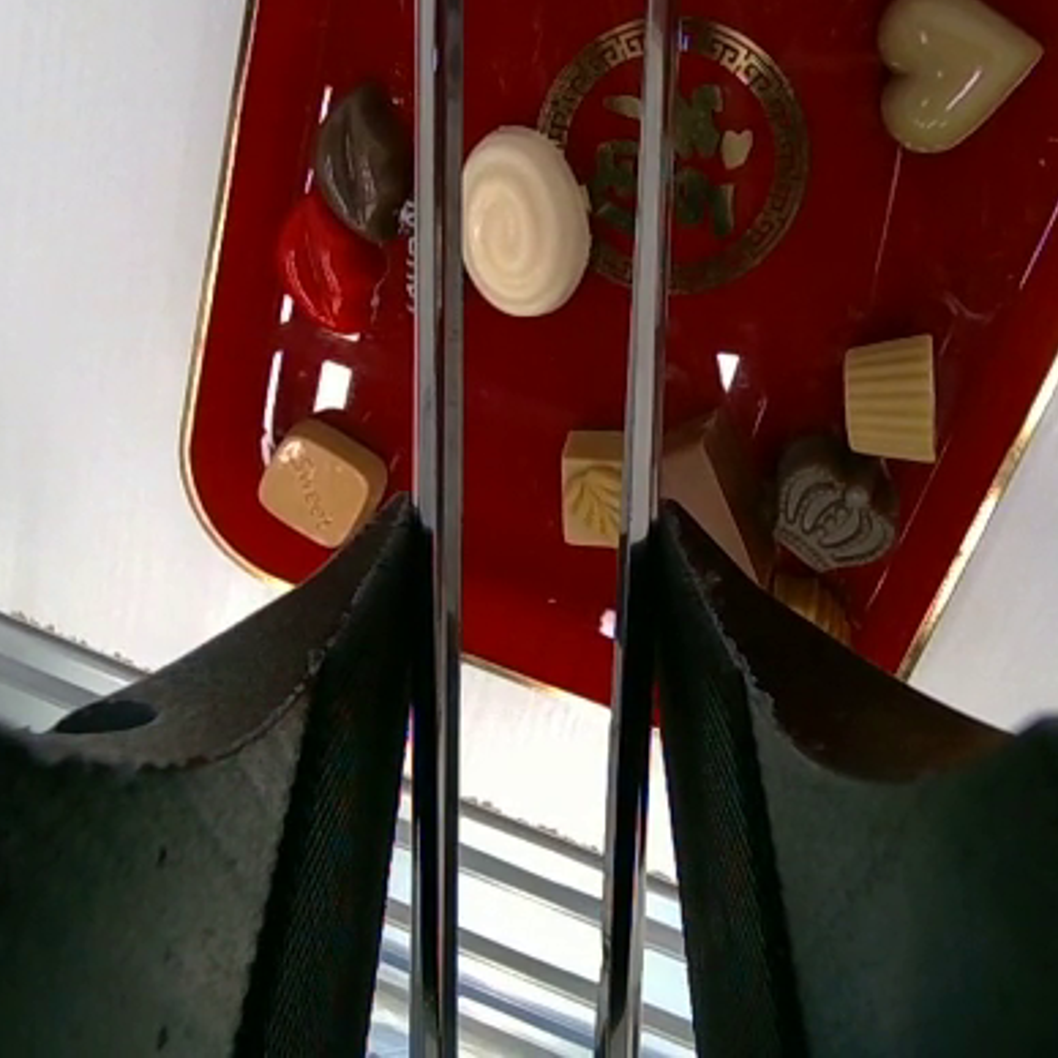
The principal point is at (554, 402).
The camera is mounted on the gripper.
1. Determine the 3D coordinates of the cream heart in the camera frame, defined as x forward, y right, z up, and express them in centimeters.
18.5, 6.9, 6.0
